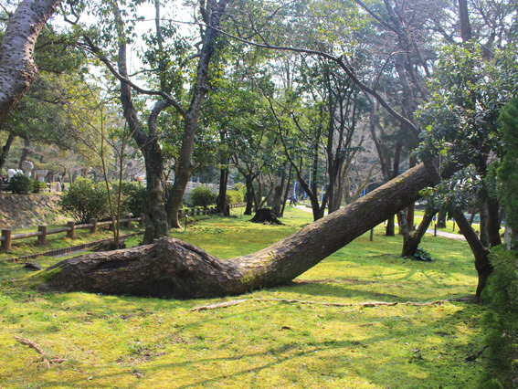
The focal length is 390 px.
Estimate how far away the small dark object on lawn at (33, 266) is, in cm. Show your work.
Opposite edges: (24, 264), (42, 268)
Actual size ≈ 30.0 cm
Apparent size = sqrt((42 - 24)^2 + (268 - 264)^2) = 18 px
Distance from the camera = focal length * actual size / apparent size = 390 * 30.0 / 18 = 650.0 cm
